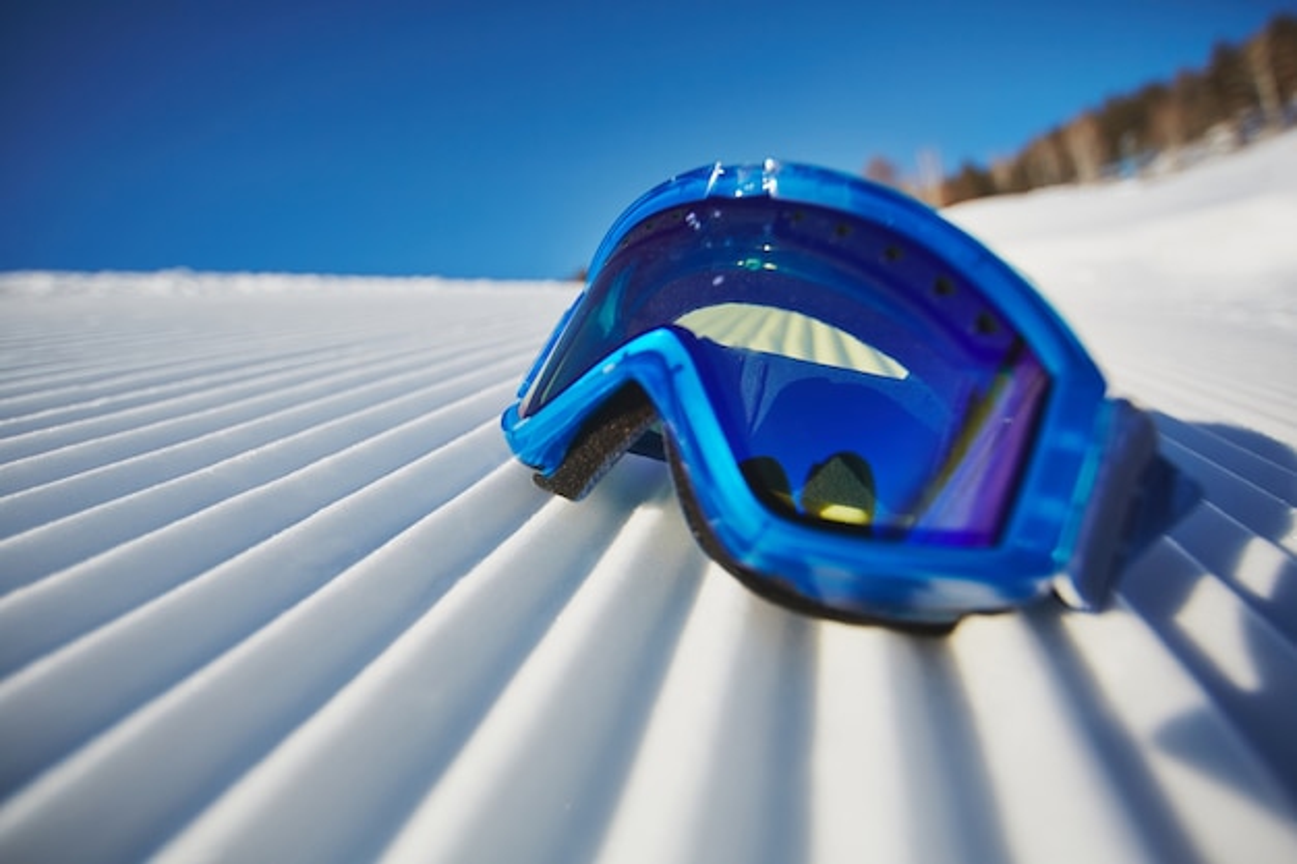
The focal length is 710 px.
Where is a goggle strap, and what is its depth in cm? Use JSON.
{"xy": [1126, 508], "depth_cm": 16.1}
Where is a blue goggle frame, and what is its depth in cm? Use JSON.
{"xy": [856, 572], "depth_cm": 16.9}
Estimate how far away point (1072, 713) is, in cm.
15.9
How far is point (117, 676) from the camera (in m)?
0.163
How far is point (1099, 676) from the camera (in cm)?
16.8
